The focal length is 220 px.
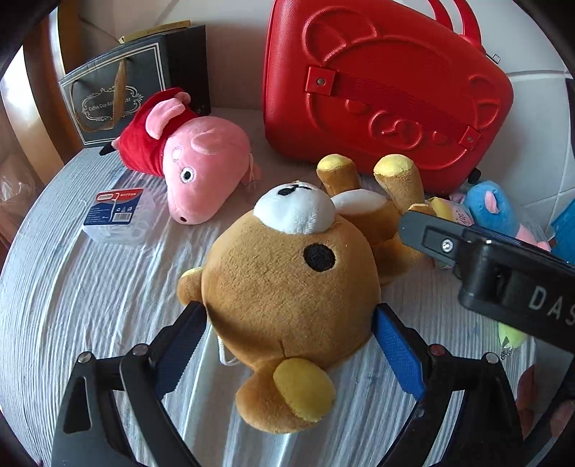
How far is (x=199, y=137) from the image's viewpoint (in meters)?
0.16

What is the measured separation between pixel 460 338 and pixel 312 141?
283 millimetres

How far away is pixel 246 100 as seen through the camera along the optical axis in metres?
0.34

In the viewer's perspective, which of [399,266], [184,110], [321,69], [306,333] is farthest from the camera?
[184,110]

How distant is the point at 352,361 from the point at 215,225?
7.25 inches

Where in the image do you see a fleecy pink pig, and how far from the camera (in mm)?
(190, 158), 175 mm

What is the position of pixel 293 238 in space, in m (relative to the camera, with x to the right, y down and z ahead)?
(0.003, -0.002, 0.105)

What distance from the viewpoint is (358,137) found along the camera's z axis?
0.21m

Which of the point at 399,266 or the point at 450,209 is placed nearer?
the point at 399,266

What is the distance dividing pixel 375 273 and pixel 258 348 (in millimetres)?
71

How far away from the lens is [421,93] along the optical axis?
0.15 m

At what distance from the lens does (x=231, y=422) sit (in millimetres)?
128

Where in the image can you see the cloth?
(90, 298)

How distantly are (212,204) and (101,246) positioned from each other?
0.499 feet

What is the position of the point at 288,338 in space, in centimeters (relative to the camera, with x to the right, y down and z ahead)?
(0.1, 4.1, 8.9)

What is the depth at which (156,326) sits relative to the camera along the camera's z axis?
0.16m

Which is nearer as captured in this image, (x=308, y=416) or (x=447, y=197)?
(x=308, y=416)

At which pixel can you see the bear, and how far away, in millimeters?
[288, 298], 92 millimeters

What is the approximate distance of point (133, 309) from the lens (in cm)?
16.4

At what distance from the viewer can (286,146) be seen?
0.24 m
